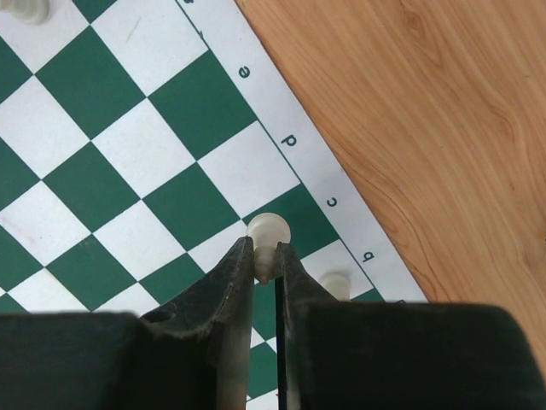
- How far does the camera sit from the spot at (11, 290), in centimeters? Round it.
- about 22 centimeters
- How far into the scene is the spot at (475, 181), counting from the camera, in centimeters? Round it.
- about 18 centimeters
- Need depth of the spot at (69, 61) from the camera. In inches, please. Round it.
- about 6 inches
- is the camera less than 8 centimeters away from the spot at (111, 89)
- nope
